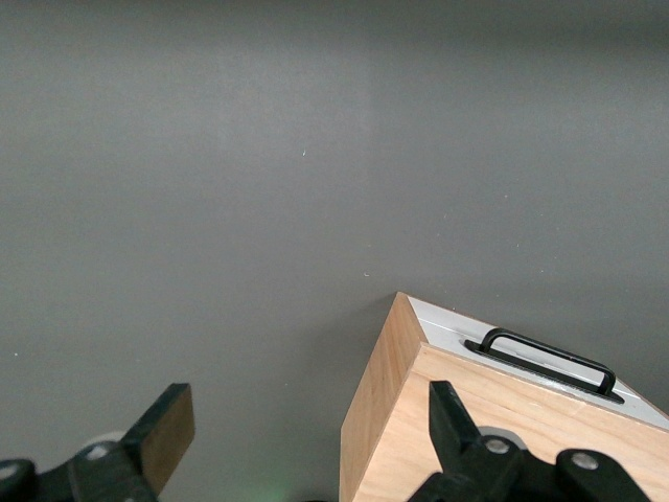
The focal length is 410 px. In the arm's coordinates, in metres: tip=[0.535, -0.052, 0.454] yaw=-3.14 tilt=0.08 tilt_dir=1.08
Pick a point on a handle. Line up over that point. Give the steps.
Handle: at (549, 362)
Spot straight below the gripper: (342, 248)
Offset right in the image ≈ 0.259 m
Offset up in the image ≈ -0.127 m
Image right, in the arm's axes = (cos(yaw), sin(yaw)) = (cos(-3.14), sin(-3.14)) = (-1.000, -0.002)
Image up, in the arm's axes = (-sin(yaw), cos(yaw)) = (0.002, -1.000)
Move = offset right · image right + offset up · image up = 0.259 · (-1.000, -0.002) + (-0.127) · (0.002, -1.000) = (-0.259, 0.126) m
Goal = tip + move = (0.535, -0.052) + (-0.259, 0.126) = (0.276, 0.074) m
Length of the move = √((-0.259)² + 0.126²) = 0.288 m
Already lined up (within 0.02 m)? 0.288 ≥ 0.02, so no
